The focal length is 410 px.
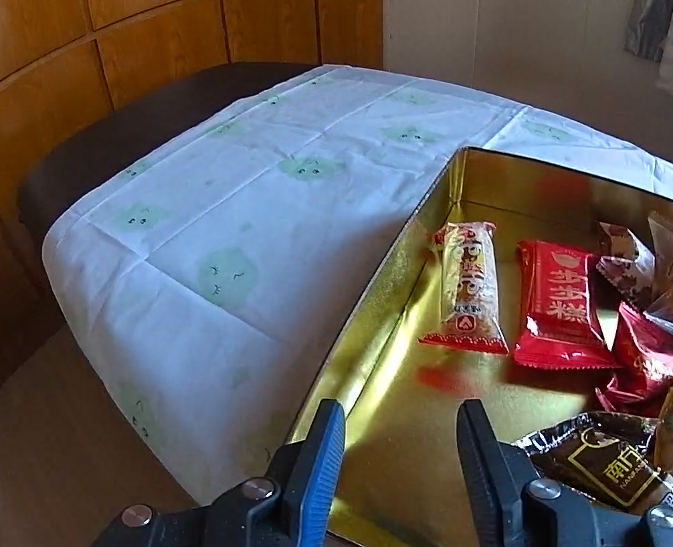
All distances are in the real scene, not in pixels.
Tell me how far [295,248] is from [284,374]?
108 millimetres

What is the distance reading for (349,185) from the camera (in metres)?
0.361

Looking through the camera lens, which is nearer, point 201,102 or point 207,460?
point 207,460

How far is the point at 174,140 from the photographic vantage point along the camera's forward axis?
1.640 ft

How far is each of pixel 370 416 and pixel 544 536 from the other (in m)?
0.145

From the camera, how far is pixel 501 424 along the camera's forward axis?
0.187 metres

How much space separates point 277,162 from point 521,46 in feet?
4.113

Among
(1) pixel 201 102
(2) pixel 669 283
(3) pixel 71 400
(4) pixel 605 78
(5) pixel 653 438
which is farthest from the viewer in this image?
(4) pixel 605 78

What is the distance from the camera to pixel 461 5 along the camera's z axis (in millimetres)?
1249

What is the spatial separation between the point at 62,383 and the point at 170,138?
793 mm

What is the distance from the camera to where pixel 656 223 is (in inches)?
9.50

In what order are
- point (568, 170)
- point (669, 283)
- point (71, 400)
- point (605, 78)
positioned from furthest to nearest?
point (605, 78)
point (71, 400)
point (568, 170)
point (669, 283)

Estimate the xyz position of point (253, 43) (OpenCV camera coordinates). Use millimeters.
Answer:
(-283, -715, 1127)

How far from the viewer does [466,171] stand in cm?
30.3

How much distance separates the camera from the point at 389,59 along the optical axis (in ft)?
5.313

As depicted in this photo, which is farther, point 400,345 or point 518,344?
point 400,345

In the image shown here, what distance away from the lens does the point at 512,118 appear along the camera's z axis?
1.470 feet

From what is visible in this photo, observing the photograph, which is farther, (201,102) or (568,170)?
(201,102)

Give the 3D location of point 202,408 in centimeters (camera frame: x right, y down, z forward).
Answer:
(-7.8, 7.5, 21.7)

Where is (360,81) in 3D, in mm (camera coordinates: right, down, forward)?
(28, -294, 582)

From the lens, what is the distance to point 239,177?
0.394 m

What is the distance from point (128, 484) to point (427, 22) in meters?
1.765

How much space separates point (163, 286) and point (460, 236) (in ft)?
0.700
